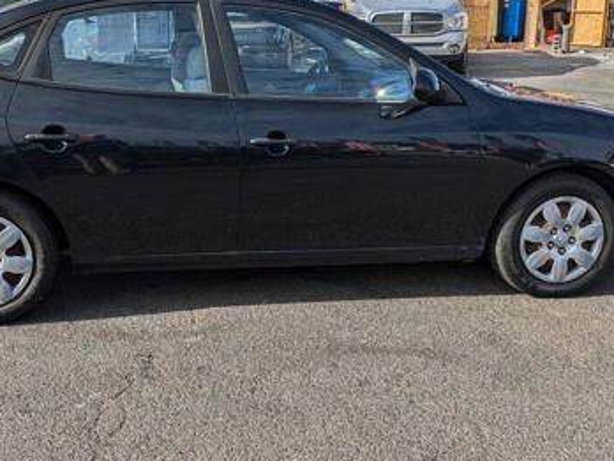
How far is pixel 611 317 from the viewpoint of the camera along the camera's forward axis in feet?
13.7

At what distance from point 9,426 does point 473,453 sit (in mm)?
1722

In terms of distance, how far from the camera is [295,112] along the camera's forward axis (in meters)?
3.79

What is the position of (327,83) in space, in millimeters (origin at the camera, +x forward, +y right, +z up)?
(3905, 99, 738)

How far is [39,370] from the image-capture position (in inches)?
130

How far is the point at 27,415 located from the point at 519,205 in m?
2.65

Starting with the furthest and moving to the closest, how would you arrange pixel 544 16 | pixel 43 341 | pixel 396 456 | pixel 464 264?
pixel 544 16 > pixel 464 264 > pixel 43 341 > pixel 396 456

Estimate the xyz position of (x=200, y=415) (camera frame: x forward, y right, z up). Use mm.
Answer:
(3050, -421, -724)

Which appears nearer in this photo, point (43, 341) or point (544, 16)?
point (43, 341)

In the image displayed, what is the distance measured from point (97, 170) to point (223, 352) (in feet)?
3.38

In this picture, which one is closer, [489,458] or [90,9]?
[489,458]

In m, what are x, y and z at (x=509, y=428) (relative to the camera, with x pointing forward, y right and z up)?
(3.09, 0.76, -0.74)

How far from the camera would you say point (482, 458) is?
289 cm

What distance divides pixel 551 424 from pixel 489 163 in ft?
4.67

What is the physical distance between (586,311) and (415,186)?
3.66ft

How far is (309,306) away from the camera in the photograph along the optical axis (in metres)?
4.09

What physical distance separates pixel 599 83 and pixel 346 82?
473 inches

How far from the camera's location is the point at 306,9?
3.86 metres

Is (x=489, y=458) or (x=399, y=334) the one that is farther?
(x=399, y=334)

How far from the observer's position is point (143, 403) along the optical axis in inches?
122

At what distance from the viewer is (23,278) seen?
3653 mm

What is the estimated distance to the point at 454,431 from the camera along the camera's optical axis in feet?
9.99

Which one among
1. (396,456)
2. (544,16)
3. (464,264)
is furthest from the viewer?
(544,16)
